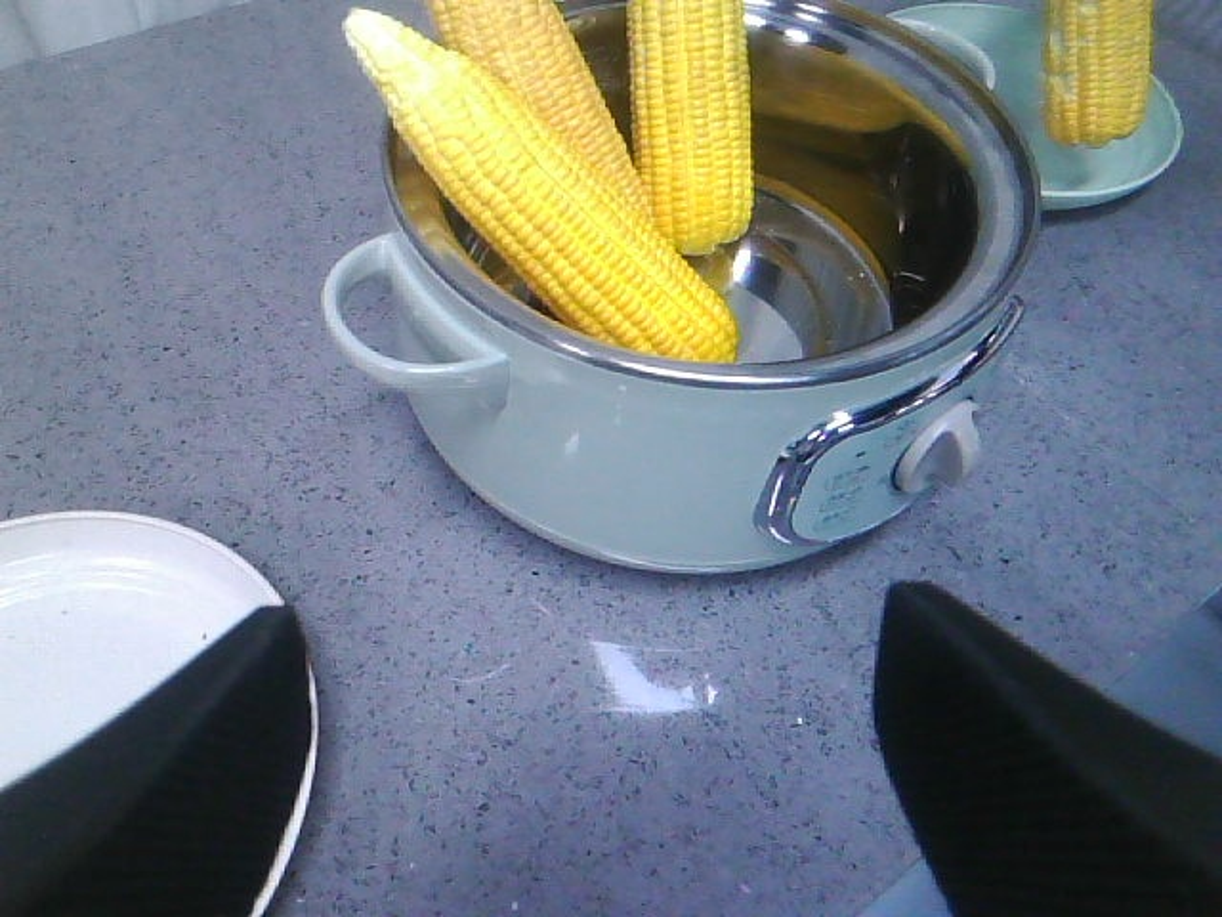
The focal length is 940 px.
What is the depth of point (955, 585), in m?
0.40
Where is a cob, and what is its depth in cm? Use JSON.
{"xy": [587, 249], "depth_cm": 33.8}
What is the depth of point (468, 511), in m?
0.41
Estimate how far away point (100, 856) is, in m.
0.07
